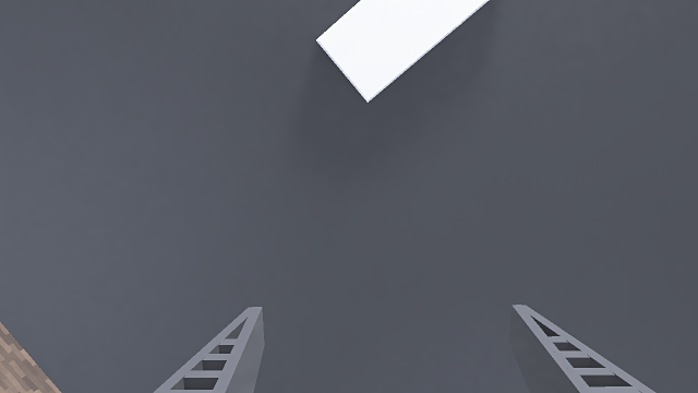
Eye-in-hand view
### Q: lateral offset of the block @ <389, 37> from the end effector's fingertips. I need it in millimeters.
Right: 12 millimeters.

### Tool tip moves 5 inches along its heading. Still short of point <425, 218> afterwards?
Yep.

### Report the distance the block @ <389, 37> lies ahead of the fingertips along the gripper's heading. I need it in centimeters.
19.9 centimeters.

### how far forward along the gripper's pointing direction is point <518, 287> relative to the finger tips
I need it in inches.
9.5 inches.

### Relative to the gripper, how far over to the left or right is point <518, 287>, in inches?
Right: 4.6 inches.

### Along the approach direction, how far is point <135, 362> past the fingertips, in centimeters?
23.8 centimeters.

